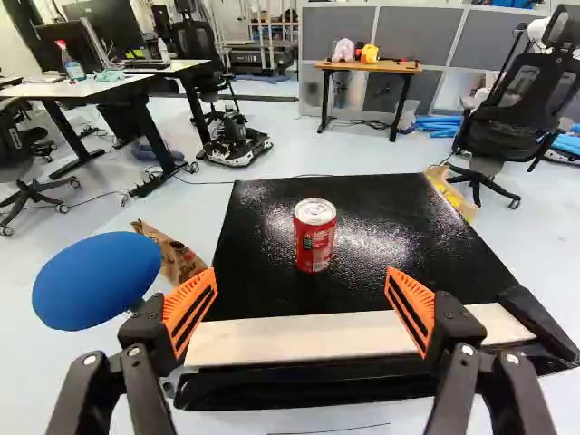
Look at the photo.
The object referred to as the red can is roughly 0.11 m long.
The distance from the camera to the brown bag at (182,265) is 1.09 m.
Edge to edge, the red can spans 0.05 m.
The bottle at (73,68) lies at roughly 1.44 m from the camera.
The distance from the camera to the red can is 0.28 m.
